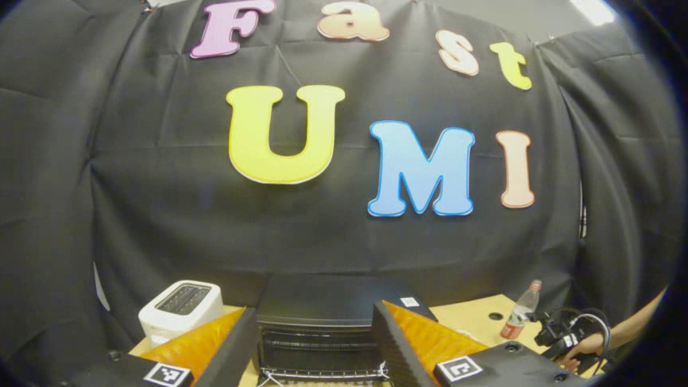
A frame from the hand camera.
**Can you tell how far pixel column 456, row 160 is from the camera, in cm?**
76.1 cm

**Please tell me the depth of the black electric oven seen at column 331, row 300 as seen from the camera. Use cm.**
47.3 cm

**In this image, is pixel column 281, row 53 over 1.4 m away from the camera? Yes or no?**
no

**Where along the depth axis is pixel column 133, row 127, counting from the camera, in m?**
0.587 m

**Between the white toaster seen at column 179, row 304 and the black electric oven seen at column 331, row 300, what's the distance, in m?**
0.329 m

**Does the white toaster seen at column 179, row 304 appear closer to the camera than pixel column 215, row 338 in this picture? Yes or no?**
no

